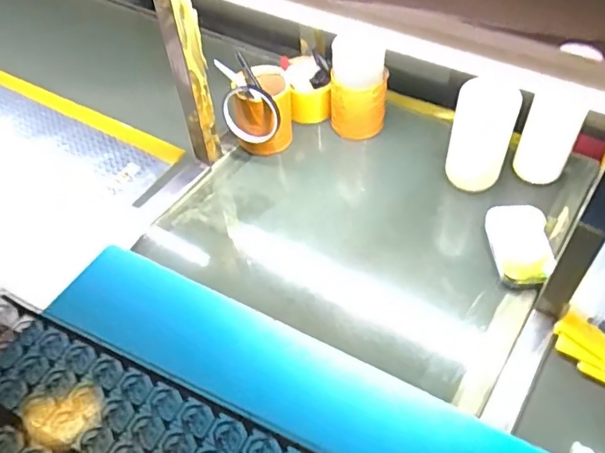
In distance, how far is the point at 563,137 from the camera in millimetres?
699

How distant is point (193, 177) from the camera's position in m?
0.774

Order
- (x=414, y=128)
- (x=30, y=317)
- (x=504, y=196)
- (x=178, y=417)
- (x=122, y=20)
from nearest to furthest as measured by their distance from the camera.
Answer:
1. (x=178, y=417)
2. (x=30, y=317)
3. (x=504, y=196)
4. (x=414, y=128)
5. (x=122, y=20)

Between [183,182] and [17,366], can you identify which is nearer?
[17,366]

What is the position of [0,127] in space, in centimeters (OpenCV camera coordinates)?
(-46.5, -15.3, 84.2)

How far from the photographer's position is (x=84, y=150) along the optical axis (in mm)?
799

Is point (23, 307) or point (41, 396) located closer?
point (41, 396)

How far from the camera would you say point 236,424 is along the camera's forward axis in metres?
0.543

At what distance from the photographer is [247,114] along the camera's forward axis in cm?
75.2

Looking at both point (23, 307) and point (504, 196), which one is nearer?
point (23, 307)

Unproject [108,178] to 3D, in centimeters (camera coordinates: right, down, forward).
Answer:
(-27.3, -6.8, 76.6)

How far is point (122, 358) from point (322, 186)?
348 mm

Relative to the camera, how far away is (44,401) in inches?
22.13

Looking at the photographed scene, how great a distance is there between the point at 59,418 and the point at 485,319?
469mm

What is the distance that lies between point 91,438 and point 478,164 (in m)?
0.560

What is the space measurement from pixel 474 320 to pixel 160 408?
1.173 feet

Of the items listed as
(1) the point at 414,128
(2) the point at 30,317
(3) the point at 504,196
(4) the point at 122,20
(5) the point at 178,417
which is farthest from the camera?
(4) the point at 122,20

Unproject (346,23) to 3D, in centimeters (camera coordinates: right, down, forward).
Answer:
(6.3, -29.3, 78.7)

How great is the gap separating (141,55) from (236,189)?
0.958 metres

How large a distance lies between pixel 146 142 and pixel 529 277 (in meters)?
0.538

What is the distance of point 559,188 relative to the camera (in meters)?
0.728

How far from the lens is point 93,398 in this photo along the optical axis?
1.853ft

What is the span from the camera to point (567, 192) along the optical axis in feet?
2.370
